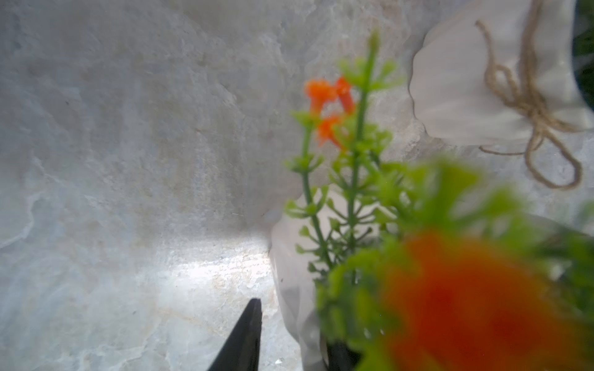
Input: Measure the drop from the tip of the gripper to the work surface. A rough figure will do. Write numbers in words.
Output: six centimetres
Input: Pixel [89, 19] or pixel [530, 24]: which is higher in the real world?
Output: pixel [530, 24]
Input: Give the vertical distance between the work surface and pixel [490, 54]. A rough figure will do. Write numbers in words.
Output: six centimetres
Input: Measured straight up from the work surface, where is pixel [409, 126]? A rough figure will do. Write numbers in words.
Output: zero centimetres
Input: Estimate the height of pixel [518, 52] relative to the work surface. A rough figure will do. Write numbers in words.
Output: seven centimetres
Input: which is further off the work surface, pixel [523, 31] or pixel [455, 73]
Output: pixel [523, 31]
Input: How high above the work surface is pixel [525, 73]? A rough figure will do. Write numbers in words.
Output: seven centimetres
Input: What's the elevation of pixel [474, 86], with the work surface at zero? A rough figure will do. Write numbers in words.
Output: five centimetres
